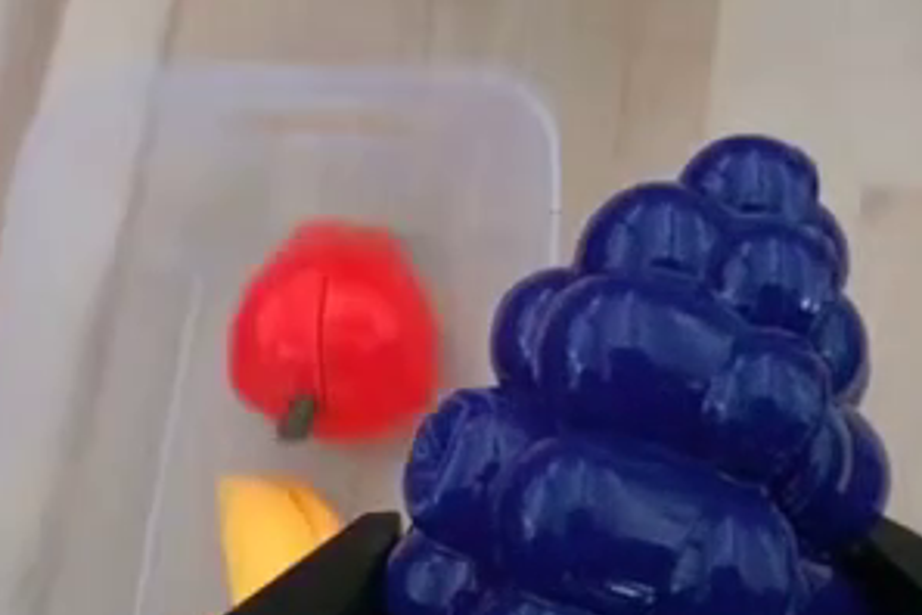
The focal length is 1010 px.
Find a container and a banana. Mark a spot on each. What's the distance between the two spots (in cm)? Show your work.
Container: at (184, 159), depth: about 34.4 cm
Banana: at (280, 520), depth: about 27.6 cm
Difference in the image plane: about 12.4 cm
Depth difference = 34.4 - 27.6 = 6.8 cm
Straight-line distance = sqrt(difference in the image plane^2 + depth difference^2) = sqrt(12.4^2 + 6.8^2) = 14.1 cm
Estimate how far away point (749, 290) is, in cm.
9.8
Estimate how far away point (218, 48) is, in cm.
35.3
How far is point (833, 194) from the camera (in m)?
0.307
